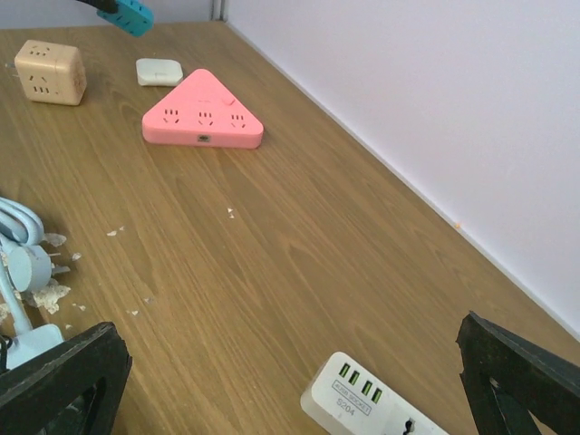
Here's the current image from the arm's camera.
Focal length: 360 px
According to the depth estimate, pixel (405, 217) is 47.6 cm from the camera.
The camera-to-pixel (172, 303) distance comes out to 32.0 cm.
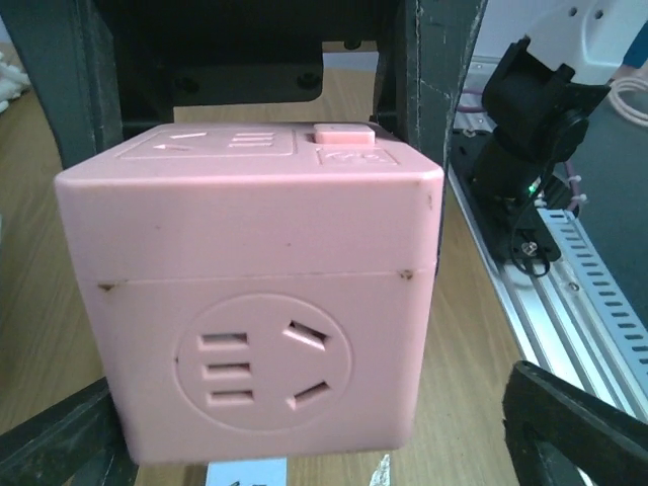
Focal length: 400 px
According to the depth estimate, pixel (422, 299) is 6.7 cm from the camera.
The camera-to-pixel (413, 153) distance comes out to 7.1 cm.
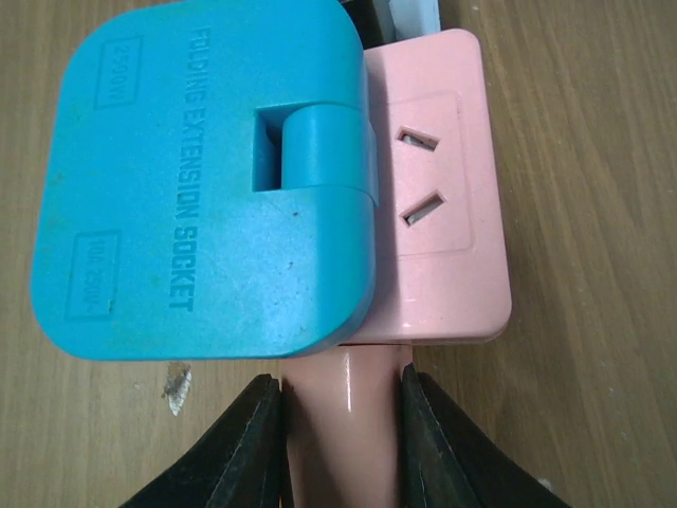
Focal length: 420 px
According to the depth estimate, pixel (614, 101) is 18.6 cm from the camera.
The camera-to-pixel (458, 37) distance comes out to 7.9 cm.
